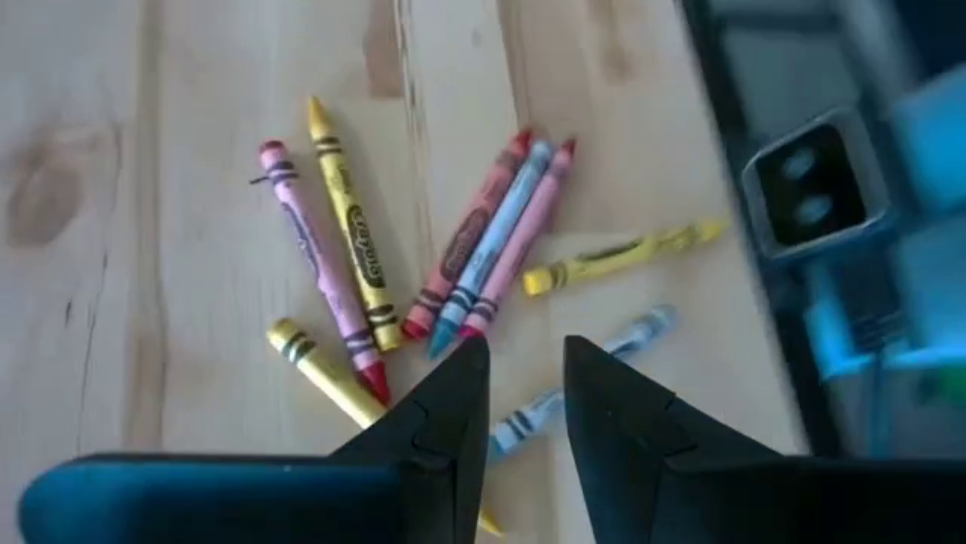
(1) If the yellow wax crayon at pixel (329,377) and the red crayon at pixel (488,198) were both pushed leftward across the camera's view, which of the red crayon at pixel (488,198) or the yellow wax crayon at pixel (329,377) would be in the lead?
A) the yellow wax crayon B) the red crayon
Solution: A) the yellow wax crayon
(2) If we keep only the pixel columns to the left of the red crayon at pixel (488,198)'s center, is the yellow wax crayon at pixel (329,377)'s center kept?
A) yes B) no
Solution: A) yes
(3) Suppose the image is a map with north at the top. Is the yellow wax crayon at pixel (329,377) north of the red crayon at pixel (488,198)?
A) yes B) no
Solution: B) no
